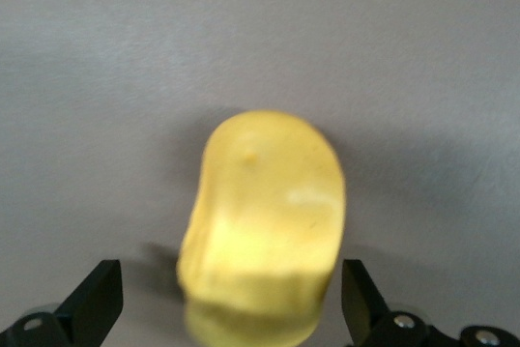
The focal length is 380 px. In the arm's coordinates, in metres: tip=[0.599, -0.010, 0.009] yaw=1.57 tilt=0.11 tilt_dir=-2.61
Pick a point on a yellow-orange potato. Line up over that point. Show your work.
Yellow-orange potato: pixel (267, 216)
Where the gripper would land: (232, 284)
Error right in the picture ~ 0.017 m
Error up in the picture ~ 0.037 m
Picture right, in the arm's axes = (cos(yaw), sin(yaw)) = (cos(1.57), sin(1.57)) = (0.001, 1.000)
Picture up, in the arm's axes = (-sin(yaw), cos(yaw)) = (-1.000, 0.001)
Move = error right * picture right + error up * picture up = 0.017 * (0.001, 1.000) + 0.037 * (-1.000, 0.001) = (-0.037, 0.017) m
Goal = tip + move = (0.599, -0.010) + (-0.037, 0.017) = (0.562, 0.007) m
Length of the move = sqrt((-0.037)**2 + 0.017**2) = 0.041 m
Lined up before moving (within 0.02 m)? 0.041 >= 0.02, so no
